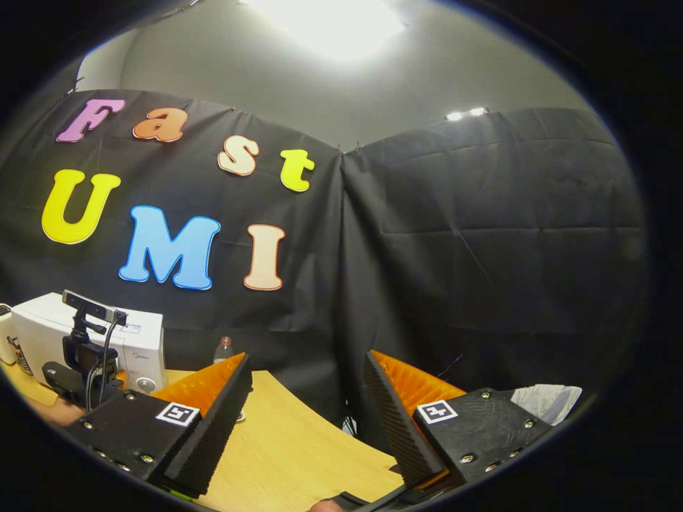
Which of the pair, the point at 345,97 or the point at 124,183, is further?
the point at 345,97

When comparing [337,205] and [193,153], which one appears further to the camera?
[337,205]

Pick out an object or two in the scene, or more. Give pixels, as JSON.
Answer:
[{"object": "grey bag", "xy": [549, 398]}, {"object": "table", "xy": [289, 454]}, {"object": "microwave oven", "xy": [40, 334]}]

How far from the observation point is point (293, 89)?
1444 mm

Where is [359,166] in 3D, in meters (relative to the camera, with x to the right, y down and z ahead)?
(0.117, -0.571, 1.204)

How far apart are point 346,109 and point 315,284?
1783 millimetres

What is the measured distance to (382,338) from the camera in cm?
90.6

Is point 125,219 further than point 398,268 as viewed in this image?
No

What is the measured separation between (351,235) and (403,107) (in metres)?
1.71

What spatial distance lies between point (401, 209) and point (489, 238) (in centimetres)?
41.2

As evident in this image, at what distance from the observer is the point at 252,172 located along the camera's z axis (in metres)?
0.90

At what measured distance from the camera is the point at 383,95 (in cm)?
161.9

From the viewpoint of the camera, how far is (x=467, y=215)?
757 millimetres

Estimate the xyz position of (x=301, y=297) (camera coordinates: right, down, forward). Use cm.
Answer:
(-17.5, 20.9, 98.0)

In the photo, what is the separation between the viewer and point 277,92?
55.78 inches

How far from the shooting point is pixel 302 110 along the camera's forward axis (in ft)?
5.00

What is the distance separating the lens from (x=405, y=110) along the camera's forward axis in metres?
1.71

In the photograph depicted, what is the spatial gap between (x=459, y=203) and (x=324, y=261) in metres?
0.67
